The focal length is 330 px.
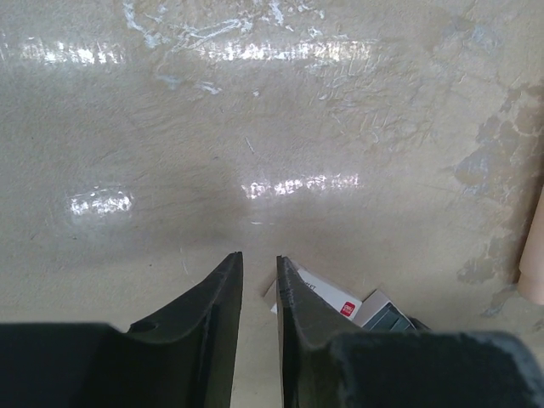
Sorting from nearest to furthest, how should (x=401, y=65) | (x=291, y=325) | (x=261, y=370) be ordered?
(x=291, y=325) < (x=401, y=65) < (x=261, y=370)

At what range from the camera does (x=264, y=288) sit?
20.3 centimetres

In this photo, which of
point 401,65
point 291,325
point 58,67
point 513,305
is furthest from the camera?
point 513,305

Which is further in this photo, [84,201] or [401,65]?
[401,65]

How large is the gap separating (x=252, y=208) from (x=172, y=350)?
141mm

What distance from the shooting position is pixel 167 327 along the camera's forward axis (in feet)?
0.228

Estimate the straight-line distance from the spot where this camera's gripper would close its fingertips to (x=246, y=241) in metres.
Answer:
0.042

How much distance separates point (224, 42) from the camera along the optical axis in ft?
0.499

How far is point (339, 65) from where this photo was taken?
170 millimetres

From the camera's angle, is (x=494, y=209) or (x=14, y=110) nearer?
(x=14, y=110)

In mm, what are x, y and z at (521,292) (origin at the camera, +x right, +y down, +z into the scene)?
(193, 68, 258)

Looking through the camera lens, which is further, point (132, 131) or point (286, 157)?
point (286, 157)

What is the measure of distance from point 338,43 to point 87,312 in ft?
0.633

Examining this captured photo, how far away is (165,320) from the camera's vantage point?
7.4cm

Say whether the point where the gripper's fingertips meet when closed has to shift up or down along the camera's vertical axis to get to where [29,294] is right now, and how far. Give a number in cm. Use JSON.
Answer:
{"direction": "down", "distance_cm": 2.0}

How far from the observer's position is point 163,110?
15.4 centimetres

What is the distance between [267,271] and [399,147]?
108 millimetres

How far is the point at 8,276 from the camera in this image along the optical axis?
159 millimetres

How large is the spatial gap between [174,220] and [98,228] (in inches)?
1.45

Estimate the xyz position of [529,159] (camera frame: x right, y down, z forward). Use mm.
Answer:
(176, -33, 229)

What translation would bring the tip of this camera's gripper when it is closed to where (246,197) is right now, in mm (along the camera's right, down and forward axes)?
(-8, -29, 32)

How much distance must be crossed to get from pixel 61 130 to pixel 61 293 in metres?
0.084

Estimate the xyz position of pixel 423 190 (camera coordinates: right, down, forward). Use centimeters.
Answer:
(9.4, -1.0, 21.2)

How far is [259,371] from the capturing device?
0.225 m

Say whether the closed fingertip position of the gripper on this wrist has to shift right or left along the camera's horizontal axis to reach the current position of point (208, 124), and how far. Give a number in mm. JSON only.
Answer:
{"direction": "left", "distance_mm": 26}

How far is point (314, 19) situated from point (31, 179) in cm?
15.2

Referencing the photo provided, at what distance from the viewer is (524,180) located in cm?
23.4
